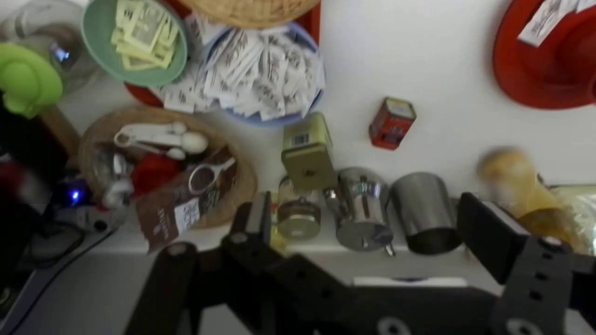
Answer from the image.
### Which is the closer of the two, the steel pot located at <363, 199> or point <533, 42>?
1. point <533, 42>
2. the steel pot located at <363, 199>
1.

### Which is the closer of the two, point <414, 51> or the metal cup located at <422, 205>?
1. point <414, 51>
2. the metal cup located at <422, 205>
1.

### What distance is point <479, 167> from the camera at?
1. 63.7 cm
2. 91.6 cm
1.

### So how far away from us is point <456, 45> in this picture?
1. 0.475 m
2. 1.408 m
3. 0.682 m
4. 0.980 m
1.

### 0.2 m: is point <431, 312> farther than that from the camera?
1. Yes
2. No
2.

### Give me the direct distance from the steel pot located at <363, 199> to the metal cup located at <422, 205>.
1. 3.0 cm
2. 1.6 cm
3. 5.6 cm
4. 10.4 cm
4.

